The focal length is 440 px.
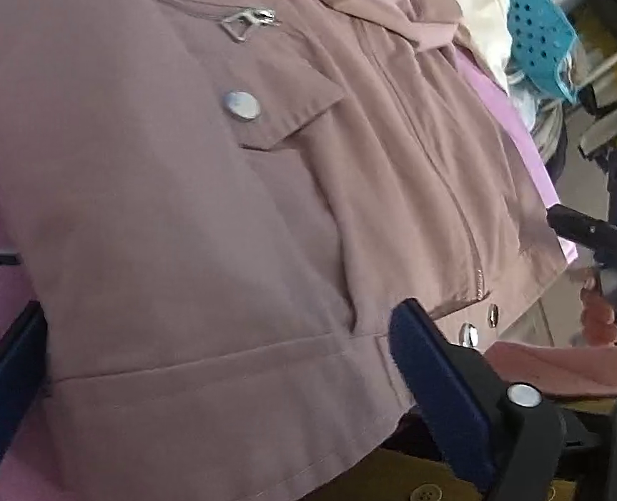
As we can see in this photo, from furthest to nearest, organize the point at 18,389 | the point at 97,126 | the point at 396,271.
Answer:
the point at 396,271
the point at 97,126
the point at 18,389

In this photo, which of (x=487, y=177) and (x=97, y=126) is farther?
(x=487, y=177)

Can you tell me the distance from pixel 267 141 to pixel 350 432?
0.116 meters

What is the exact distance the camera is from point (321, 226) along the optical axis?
6.80 inches

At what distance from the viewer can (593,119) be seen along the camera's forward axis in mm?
1194

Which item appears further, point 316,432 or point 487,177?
point 487,177

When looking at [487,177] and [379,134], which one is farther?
[487,177]

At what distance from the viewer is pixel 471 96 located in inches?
14.21

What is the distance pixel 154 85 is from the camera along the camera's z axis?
11.5 cm

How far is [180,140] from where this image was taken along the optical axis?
116 millimetres

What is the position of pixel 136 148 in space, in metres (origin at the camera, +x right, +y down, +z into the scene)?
(-0.044, -0.026, 0.104)

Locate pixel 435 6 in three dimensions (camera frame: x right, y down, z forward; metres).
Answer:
(0.127, -0.217, 0.354)

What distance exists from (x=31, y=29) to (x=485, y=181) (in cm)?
28.1

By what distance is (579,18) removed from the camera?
3.416 ft

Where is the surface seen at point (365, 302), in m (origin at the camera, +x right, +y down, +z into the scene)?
(0.022, 0.020, 0.165)

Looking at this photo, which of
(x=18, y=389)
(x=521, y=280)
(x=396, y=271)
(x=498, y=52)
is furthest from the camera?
(x=498, y=52)

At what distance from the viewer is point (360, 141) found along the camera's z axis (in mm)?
208

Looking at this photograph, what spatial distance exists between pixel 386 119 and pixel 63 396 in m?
0.206

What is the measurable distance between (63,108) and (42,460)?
0.096 meters

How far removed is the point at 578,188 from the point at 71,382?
1655 mm

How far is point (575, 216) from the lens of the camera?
13.59 inches

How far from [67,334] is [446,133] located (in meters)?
0.273

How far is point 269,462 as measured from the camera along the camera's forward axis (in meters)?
0.098
